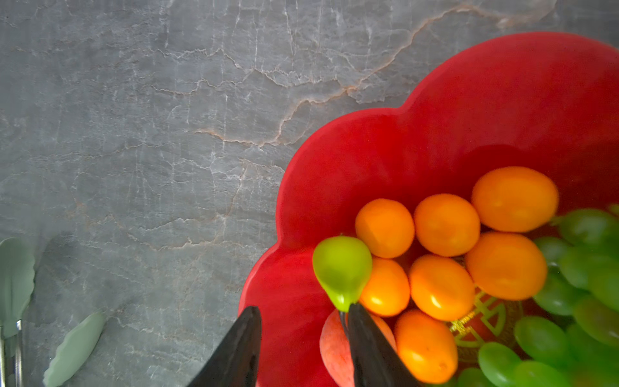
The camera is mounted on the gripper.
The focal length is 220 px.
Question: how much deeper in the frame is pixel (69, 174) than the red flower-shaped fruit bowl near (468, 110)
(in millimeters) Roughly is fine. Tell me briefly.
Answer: Approximately 137 mm.

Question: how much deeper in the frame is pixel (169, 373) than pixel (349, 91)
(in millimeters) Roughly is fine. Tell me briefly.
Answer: Approximately 43 mm.

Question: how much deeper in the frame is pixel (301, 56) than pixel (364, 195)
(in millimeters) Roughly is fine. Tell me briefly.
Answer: Approximately 37 mm.

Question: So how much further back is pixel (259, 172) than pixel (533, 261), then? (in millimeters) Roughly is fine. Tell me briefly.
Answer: Just about 76 mm.

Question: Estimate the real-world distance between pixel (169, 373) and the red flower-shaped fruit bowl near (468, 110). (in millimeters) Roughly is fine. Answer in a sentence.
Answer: My estimate is 299 mm.

